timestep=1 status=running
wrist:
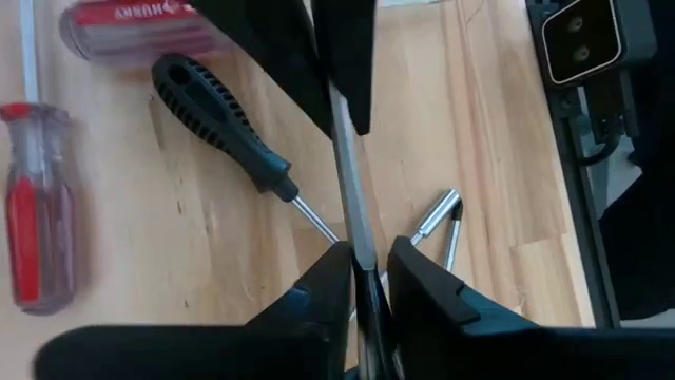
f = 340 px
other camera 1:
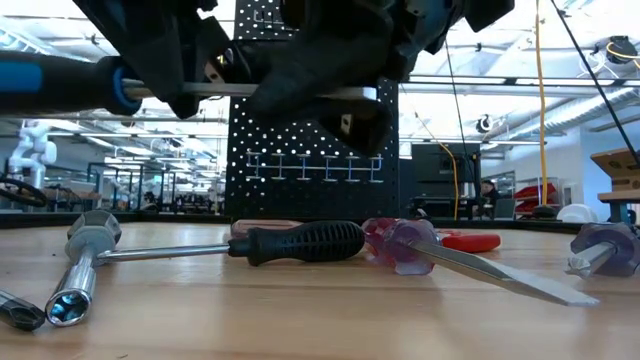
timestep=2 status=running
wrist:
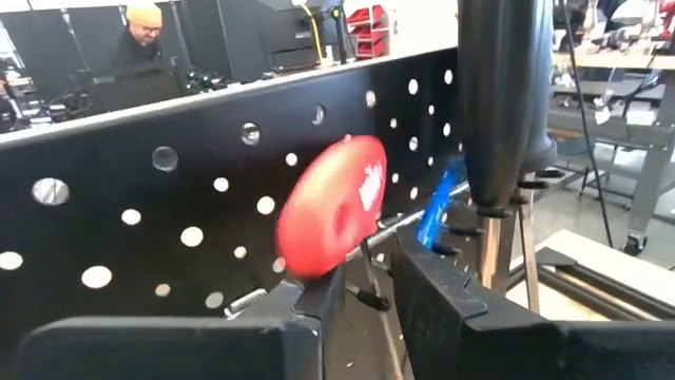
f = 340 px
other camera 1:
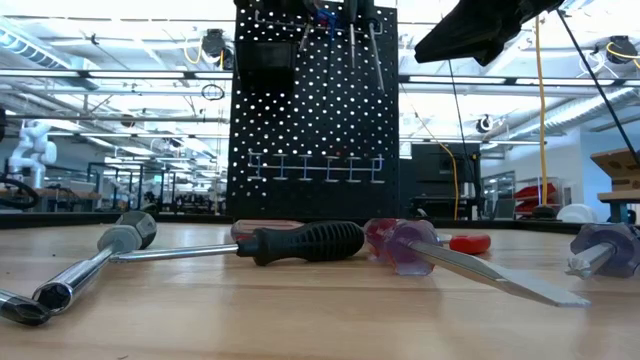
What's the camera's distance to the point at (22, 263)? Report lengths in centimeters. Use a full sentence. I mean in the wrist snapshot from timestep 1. In camera coordinates, the point at (22, 263) has a depth of 14.2 cm.
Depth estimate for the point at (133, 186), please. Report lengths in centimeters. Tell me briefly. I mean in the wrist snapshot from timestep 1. The point at (133, 186) sits 17.4 cm from the camera.
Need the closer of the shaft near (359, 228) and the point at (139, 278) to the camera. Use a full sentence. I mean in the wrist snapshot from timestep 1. Of the shaft near (359, 228) and the point at (139, 278), the lower depth value goes to the shaft near (359, 228).
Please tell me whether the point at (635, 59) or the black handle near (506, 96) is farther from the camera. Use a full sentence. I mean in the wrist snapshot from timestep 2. Depth comparison of the point at (635, 59) and the black handle near (506, 96): the farther is the point at (635, 59).
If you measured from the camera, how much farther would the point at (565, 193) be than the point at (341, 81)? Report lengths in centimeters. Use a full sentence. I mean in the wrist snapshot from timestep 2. The front-to-back separation from the point at (341, 81) back to the point at (565, 193) is 233.3 cm.
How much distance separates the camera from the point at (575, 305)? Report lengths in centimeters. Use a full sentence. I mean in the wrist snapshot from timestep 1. The estimated depth of the point at (575, 305) from the camera is 22.5 cm.
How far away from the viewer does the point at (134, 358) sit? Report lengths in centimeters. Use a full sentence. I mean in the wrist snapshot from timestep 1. Relative to the camera, the point at (134, 358) sits at a depth of 3.6 cm.
